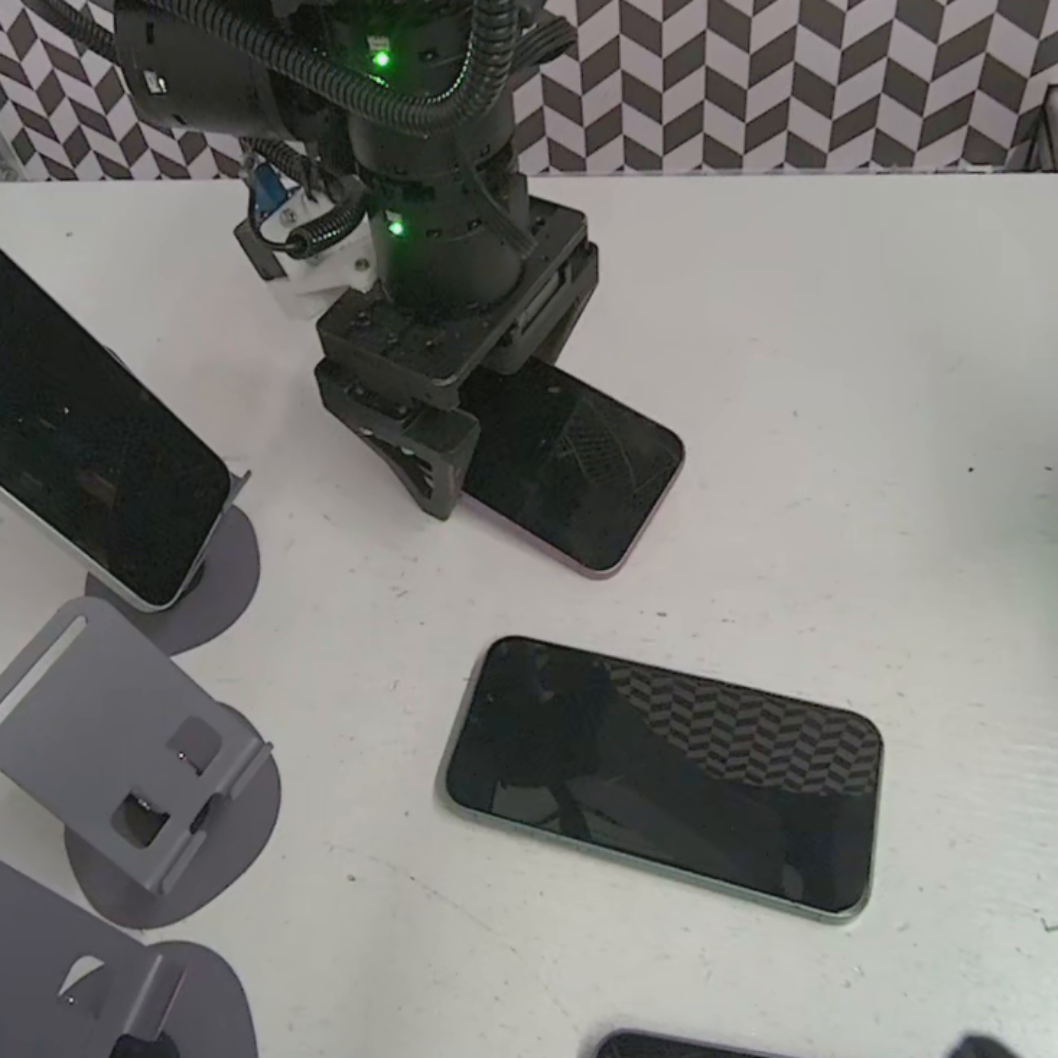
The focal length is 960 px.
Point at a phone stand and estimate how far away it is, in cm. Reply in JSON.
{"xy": [95, 723], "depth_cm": 31.6}
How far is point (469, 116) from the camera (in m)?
0.29
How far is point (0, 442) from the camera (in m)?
0.34
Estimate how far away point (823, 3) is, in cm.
53.5
